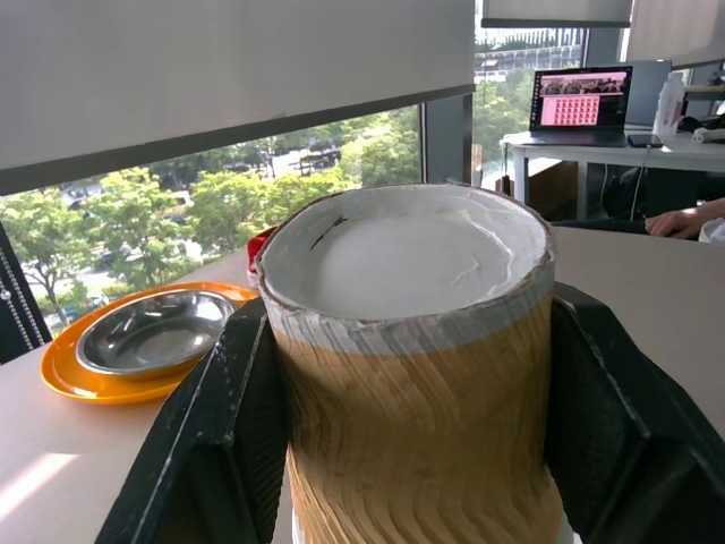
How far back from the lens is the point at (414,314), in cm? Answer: 6.3 cm.
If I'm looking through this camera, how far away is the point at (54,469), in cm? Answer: 30.6 cm.
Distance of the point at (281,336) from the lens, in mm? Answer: 72 mm.
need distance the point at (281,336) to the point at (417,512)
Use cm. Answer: 3.6 cm.
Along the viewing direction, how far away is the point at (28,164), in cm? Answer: 55.3 cm.
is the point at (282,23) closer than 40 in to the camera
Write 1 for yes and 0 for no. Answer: 1
